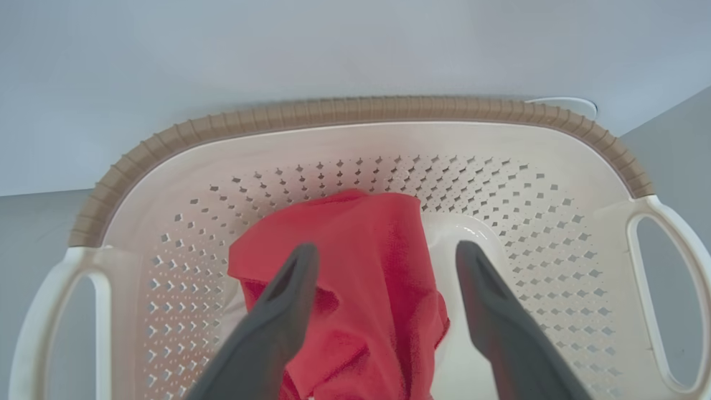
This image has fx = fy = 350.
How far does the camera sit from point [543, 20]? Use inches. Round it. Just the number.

6

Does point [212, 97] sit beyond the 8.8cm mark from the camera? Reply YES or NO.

YES

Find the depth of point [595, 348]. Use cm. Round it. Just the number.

18

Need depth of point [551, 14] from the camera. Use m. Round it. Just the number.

0.16

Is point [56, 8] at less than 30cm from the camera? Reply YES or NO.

YES

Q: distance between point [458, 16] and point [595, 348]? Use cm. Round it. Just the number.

19

